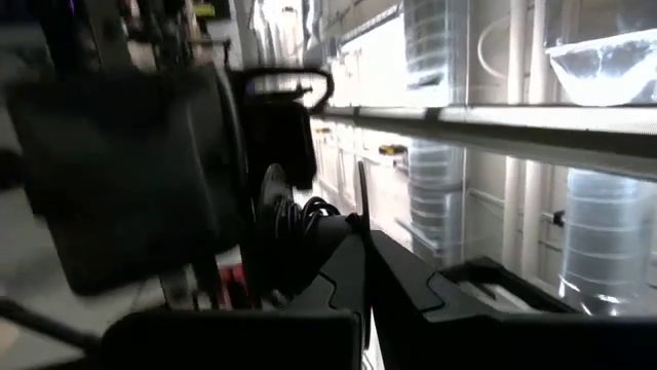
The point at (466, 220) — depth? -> about 2.82 m
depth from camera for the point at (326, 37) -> about 5.07 m
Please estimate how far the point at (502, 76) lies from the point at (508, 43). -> about 0.20 m
